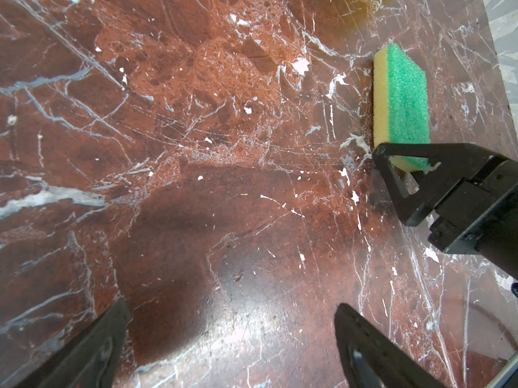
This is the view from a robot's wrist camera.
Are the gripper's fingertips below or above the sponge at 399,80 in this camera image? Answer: below
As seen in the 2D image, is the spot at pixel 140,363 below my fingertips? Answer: yes
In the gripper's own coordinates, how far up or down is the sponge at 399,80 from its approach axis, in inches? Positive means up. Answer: 3.3
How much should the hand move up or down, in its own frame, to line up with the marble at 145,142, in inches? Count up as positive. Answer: 2.1
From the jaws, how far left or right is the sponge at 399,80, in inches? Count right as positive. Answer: 7.1
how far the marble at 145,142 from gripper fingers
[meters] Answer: 0.101
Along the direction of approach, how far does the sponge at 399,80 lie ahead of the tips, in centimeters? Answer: 19.3
